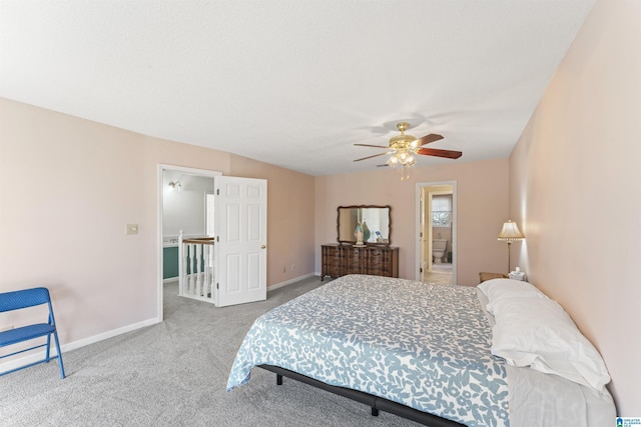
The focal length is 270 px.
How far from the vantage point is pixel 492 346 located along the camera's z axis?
5.06ft

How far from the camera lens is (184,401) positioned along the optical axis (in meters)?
2.04

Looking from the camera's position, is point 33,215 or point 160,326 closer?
point 33,215

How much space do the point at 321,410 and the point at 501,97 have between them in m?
2.87

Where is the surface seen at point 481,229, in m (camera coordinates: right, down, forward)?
(2.85, 0.28, 4.84)

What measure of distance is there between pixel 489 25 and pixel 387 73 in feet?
2.14

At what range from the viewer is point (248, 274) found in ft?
14.6

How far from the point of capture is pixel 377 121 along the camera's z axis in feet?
9.52

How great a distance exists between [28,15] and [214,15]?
98 centimetres

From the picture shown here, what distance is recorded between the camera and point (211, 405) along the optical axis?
1995 millimetres

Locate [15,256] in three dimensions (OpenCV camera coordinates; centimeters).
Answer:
(-277, 39, 248)

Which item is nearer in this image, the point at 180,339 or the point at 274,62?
the point at 274,62

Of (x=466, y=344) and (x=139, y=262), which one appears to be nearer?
(x=466, y=344)

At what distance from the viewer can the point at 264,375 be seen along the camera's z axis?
2398 mm

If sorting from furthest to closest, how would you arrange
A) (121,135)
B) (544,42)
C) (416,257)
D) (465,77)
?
1. (416,257)
2. (121,135)
3. (465,77)
4. (544,42)

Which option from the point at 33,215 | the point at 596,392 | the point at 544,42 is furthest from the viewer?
the point at 33,215

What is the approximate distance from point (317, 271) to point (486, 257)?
343cm

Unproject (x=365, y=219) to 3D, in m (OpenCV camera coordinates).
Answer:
(0.97, 0.13, 5.93)

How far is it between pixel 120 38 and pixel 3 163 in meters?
1.94

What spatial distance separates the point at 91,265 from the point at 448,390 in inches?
140

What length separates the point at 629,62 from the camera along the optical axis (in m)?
1.05

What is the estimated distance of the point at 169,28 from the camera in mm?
1516

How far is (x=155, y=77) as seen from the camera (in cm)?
204
